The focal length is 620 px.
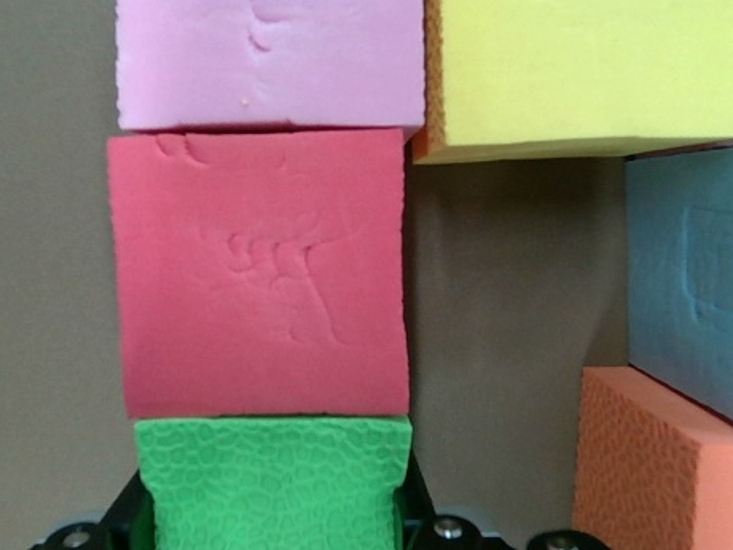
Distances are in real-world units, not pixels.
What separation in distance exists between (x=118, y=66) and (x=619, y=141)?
0.10 m

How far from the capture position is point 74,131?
17.8 centimetres

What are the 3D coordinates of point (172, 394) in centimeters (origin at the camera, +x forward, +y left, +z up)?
(12.8, 4.1, -2.5)

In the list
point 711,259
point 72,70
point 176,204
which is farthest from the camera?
point 72,70

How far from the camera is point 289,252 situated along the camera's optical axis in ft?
0.41

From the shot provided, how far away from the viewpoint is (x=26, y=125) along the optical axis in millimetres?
177

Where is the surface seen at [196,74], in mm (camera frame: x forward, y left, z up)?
(121, 34, 41)

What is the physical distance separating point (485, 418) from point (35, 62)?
174mm

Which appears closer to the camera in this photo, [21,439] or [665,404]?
[665,404]

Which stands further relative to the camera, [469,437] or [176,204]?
[469,437]

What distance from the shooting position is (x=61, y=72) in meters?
0.18

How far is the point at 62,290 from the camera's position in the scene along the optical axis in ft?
0.60

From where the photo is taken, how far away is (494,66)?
123 millimetres

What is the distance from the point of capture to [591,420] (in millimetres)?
185

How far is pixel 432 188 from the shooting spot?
18.3 cm

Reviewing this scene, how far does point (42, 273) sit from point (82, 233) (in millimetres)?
18

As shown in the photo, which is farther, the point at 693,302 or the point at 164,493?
the point at 693,302

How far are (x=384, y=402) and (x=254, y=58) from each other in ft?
0.25

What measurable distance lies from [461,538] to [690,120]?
3.64 inches

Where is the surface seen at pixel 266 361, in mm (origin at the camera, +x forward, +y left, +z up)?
(129, 21, -18)

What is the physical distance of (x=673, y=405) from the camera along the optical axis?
156 millimetres

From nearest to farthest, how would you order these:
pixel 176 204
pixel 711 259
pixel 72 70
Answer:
1. pixel 176 204
2. pixel 711 259
3. pixel 72 70
